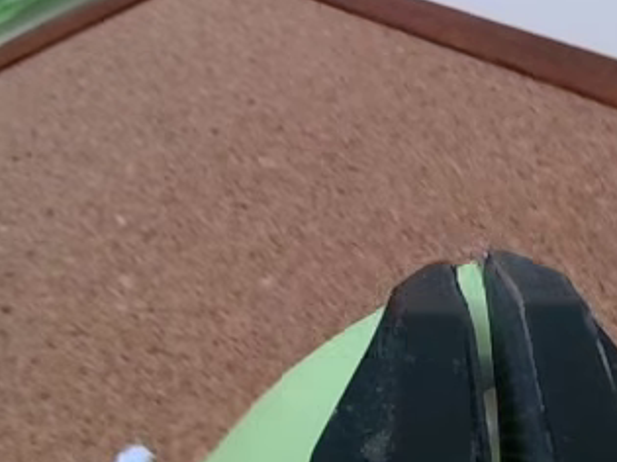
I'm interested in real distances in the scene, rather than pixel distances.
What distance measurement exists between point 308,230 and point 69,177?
8.3 centimetres

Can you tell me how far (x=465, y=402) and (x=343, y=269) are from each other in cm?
10.5

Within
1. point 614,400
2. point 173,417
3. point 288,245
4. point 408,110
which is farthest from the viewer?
point 408,110

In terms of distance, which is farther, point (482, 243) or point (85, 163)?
point (85, 163)

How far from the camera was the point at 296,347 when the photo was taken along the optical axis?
0.522 feet

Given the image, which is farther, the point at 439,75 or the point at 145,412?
the point at 439,75

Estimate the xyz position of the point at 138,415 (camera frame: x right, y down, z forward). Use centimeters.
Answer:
(-3.3, 3.6, 15.6)

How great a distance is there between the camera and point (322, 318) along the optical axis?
0.16 meters

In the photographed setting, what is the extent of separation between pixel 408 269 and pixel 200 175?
73mm

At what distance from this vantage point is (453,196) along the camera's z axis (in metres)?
0.18

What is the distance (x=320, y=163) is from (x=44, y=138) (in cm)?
9.9

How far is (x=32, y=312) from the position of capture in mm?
188

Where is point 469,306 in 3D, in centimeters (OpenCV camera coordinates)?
(1.9, 0.9, 9.1)

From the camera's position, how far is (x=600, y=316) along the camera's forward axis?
0.474 feet

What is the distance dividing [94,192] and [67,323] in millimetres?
50

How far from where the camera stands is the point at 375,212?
184mm

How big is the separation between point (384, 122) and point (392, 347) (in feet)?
0.47

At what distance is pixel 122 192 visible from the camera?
0.22 meters

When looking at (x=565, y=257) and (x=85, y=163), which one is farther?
(x=85, y=163)

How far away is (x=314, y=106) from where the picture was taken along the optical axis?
0.742 feet

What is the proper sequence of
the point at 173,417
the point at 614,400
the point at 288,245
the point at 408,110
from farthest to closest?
the point at 408,110 > the point at 288,245 > the point at 173,417 > the point at 614,400

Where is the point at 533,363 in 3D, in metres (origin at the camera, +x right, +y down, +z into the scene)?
(0.021, 0.012, 0.070)

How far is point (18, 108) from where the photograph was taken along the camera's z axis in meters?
0.27
